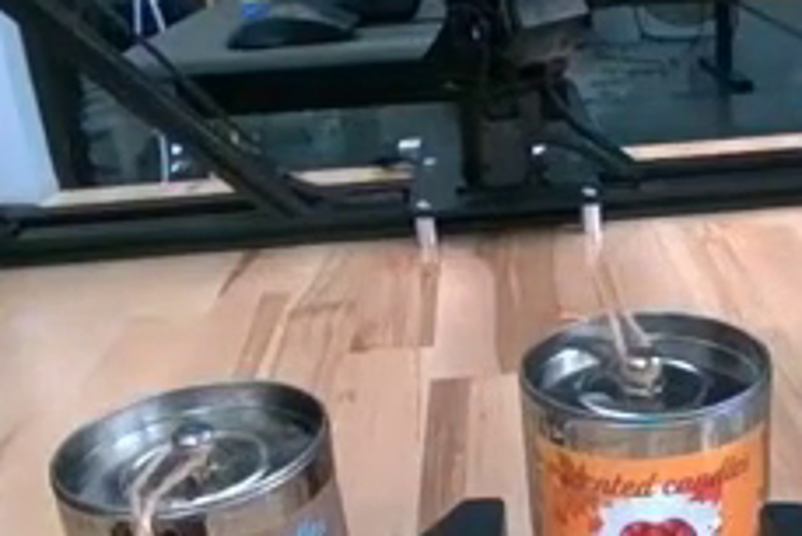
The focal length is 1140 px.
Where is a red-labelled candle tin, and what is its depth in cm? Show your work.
Location: (649, 495)
Edges: (534, 495), (765, 495)
Span in pixels = 765 - 534 = 231 px
Physical span ≈ 6.9 cm
Depth = focal length * physical span / span in pixels = 1140 * 6.9 / 231 = 34.1 cm
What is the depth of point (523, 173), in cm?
76.8
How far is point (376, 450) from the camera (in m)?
0.505
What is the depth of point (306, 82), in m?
1.067
